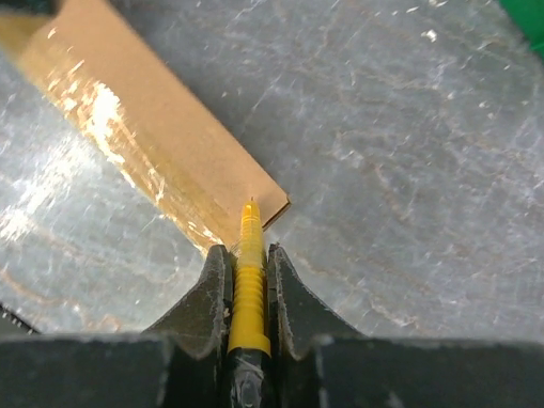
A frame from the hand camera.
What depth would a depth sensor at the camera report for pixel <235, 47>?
about 11.4 in

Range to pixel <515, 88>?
about 12.5 in

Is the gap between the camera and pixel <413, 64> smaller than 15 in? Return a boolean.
true

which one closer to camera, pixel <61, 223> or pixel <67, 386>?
pixel <67, 386>

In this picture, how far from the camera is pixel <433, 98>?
about 12.2 in

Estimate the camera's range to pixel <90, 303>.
about 11.8 in

